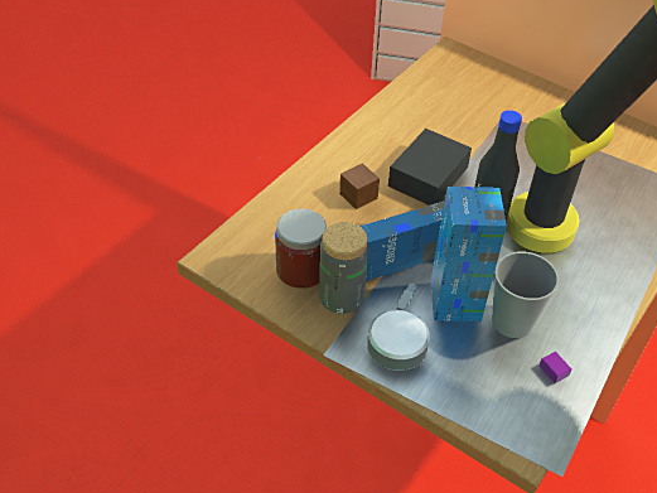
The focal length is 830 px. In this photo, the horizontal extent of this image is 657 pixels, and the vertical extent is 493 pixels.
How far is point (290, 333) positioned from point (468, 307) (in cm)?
25.6

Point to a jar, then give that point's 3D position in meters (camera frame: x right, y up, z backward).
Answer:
[343, 267], at (0.021, -0.029, -1.117)

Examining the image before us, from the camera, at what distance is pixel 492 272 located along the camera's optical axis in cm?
111.4

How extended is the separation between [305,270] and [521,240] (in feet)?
1.149

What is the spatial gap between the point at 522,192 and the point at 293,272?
0.439m

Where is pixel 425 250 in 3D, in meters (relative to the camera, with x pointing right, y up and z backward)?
(0.147, -0.006, -1.247)

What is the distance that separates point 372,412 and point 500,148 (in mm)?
1112

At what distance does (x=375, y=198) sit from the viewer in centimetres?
135.9

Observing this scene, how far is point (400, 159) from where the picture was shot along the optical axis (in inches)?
53.60

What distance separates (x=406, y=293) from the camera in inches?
47.70

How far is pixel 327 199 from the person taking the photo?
4.461 feet

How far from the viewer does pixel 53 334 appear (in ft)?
7.444

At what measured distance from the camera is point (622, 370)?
76.67 inches

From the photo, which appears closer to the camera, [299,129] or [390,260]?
[390,260]

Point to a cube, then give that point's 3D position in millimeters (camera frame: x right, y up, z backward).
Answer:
[358,185], at (49, 96, -1318)

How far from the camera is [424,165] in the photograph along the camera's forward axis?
4.437ft

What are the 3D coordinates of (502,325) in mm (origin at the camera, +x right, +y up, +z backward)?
(248, -113, -1163)

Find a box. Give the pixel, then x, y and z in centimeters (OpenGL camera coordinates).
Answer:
(467, 252), at (18.3, -0.8, -108.5)
